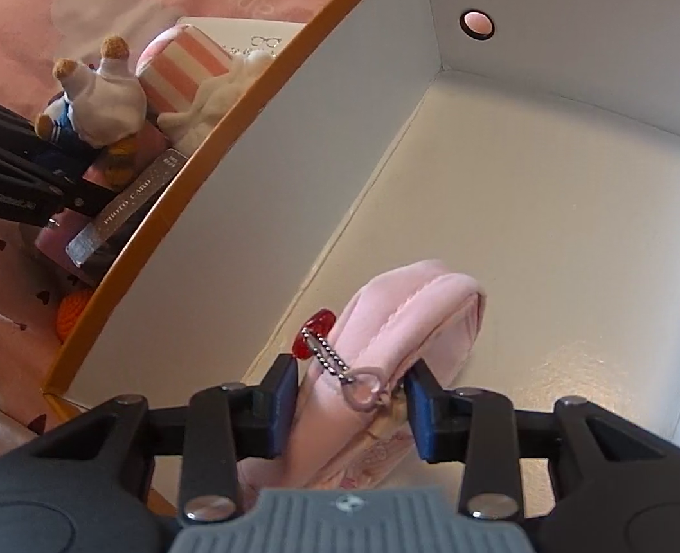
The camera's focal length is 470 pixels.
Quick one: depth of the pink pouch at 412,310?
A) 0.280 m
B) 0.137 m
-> B
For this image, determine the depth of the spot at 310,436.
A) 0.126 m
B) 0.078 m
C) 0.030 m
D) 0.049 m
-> A
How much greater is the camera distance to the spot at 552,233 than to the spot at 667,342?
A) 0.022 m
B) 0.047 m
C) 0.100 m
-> B
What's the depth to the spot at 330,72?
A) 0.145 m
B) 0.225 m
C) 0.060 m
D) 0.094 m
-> B
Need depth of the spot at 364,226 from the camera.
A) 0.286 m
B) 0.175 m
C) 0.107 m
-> A
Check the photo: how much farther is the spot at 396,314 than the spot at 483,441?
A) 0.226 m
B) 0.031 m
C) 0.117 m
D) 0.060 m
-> D
